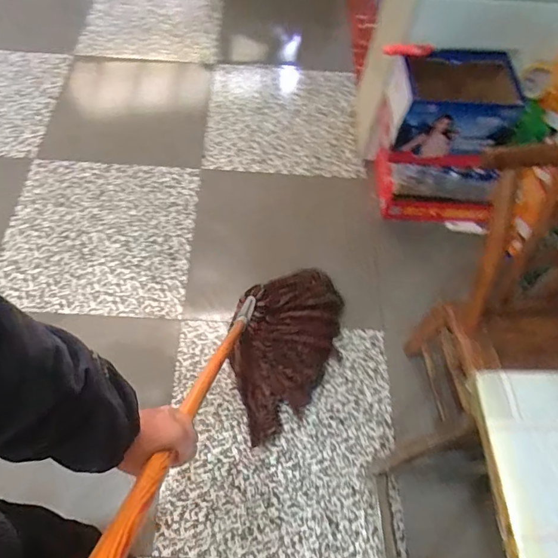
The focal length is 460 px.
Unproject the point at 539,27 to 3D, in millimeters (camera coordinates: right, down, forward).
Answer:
(689, -668, 1264)

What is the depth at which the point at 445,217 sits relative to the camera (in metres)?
1.581

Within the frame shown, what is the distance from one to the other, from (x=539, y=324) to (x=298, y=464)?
65.5cm

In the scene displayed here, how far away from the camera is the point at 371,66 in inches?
62.90

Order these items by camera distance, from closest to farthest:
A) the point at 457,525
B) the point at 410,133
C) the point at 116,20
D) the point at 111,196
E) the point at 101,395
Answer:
the point at 101,395
the point at 457,525
the point at 410,133
the point at 111,196
the point at 116,20

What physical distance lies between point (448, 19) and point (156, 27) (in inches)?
52.78

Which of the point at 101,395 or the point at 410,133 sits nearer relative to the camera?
the point at 101,395

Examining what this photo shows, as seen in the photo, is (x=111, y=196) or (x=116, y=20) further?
(x=116, y=20)

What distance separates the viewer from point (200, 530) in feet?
3.531

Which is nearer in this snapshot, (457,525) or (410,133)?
(457,525)

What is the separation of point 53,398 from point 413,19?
4.455 feet

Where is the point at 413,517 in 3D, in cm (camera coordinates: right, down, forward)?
(31.7, 56.6, 113.0)

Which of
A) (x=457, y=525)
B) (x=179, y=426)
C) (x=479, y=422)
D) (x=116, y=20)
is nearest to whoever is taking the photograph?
(x=179, y=426)

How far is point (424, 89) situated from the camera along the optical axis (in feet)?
4.613

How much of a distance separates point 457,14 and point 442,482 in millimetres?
1217

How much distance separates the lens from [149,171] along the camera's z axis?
157.9 cm

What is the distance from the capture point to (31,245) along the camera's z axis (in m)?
1.391

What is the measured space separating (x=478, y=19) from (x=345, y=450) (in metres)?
1.201

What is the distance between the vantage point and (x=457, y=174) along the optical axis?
4.649ft

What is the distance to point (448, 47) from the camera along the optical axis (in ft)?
4.409

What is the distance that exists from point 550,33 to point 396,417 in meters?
1.121

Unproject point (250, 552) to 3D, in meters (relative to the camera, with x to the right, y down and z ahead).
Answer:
(-0.066, 0.627, 1.067)

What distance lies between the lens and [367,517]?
1.124 meters
